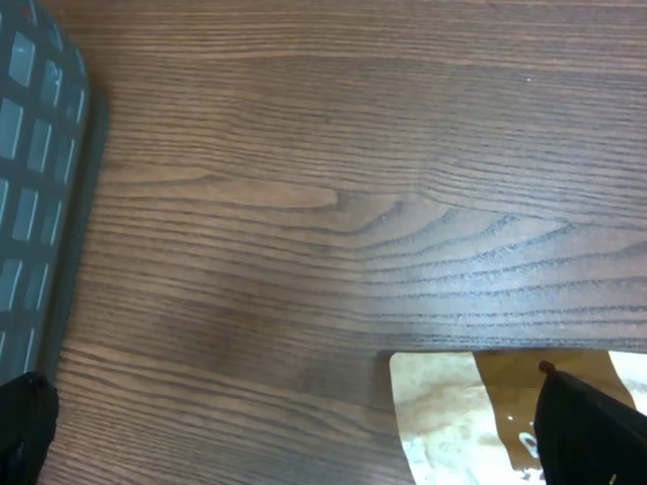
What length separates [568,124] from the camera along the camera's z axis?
266 millimetres

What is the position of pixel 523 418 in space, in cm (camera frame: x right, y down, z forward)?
(9.1, 8.0, 20.6)

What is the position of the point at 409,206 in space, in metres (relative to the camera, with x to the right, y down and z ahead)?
(0.051, -0.021, 0.268)

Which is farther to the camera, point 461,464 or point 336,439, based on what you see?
point 336,439

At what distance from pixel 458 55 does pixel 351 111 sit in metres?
0.074

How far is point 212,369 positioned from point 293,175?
131 mm

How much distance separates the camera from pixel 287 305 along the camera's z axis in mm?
265

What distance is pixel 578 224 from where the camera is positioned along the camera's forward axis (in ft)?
0.845

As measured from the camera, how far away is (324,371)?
0.847 ft

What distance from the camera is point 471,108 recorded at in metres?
0.273

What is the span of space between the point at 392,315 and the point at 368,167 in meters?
0.091

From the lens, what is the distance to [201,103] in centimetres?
29.0

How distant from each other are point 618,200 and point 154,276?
0.914ft

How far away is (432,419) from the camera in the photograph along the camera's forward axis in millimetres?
211

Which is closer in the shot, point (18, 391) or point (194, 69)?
point (18, 391)

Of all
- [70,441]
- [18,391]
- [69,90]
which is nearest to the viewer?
[18,391]

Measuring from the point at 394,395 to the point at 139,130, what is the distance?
235 mm

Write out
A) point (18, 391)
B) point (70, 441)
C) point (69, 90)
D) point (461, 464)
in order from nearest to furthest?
point (18, 391), point (461, 464), point (69, 90), point (70, 441)

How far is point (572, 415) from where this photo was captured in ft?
0.285

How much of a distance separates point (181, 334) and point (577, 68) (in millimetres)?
289

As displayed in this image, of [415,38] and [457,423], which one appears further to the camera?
[415,38]

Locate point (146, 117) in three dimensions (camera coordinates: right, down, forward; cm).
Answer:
(-12.2, -8.6, 29.3)

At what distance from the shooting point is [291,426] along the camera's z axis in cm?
25.5
